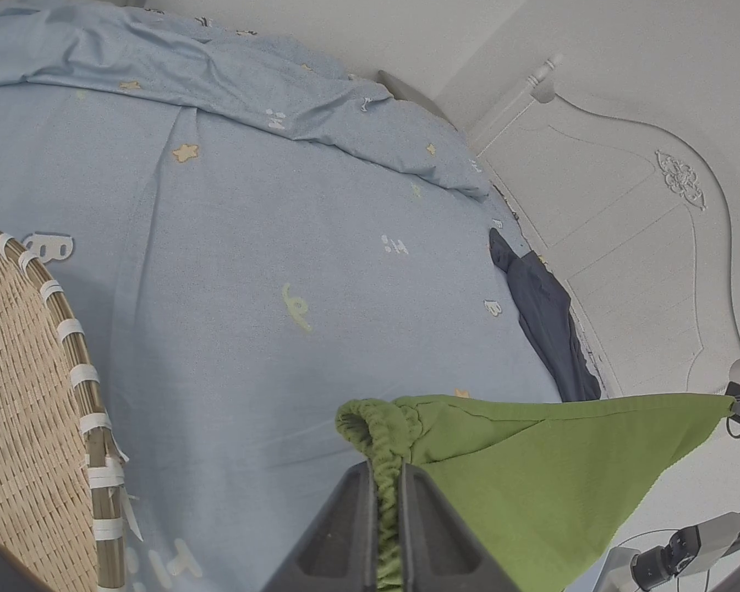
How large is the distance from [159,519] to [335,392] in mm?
168

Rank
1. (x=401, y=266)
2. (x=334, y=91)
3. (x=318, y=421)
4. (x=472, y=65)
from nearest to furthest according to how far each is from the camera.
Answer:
(x=318, y=421)
(x=401, y=266)
(x=334, y=91)
(x=472, y=65)

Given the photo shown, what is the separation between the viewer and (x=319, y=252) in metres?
0.328

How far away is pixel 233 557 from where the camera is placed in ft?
0.432

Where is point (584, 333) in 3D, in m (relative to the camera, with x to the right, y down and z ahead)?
(0.695, 0.111, 0.783)

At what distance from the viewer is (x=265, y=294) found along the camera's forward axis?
0.851 ft

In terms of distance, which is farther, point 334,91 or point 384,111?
point 384,111

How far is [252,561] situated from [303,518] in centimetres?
4.9

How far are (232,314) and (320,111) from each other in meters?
0.410

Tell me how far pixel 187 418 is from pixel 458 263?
0.472 meters

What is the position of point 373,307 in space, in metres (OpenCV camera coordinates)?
(0.004, 0.013, 0.329)

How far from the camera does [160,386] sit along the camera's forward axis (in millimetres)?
169

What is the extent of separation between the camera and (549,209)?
2.991ft

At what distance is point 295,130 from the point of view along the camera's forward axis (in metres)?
0.428

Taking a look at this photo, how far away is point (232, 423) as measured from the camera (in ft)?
0.606

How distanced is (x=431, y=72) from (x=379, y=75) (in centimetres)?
31.8

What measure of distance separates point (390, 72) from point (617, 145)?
1.125m

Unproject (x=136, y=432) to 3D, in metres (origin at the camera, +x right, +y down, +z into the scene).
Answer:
(-0.155, 0.085, 0.144)

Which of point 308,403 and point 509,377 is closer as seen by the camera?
point 308,403

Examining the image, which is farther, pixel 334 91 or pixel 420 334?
pixel 334 91

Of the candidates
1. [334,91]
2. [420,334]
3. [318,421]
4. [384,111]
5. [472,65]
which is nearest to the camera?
[318,421]

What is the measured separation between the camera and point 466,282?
0.493 metres

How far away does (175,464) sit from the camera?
0.148 m
